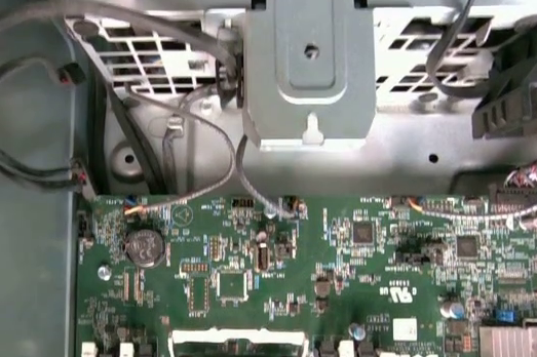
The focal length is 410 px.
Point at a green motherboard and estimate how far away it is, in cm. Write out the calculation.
Pixel: (374, 295)
Edges: (76, 322), (511, 332)
Size in pixels = √((511 − 76)² + (332 − 322)²) = 435 px
True size ≈ 23.8 cm
Depth = focal length × true size ÷ size in pixels = 410 × 23.8 ÷ 435 = 22.4 cm
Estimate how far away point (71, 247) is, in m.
0.229
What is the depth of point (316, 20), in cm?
15.3
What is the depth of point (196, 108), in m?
0.250
